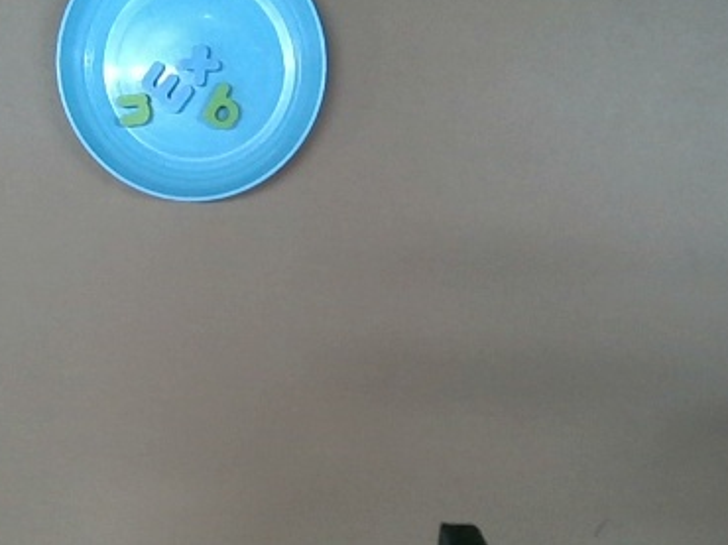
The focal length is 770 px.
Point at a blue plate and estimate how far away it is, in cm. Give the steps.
Location: (189, 42)
Opposite edges: (58, 61), (325, 61)
Span in pixels = 325 - 58 = 267 px
Real span ~ 19.9 cm
Depth = focal length * real span / span in pixels = 770 * 19.9 / 267 = 57.4 cm
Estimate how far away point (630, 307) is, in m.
0.617
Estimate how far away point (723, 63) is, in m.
0.584
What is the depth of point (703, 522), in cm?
64.8
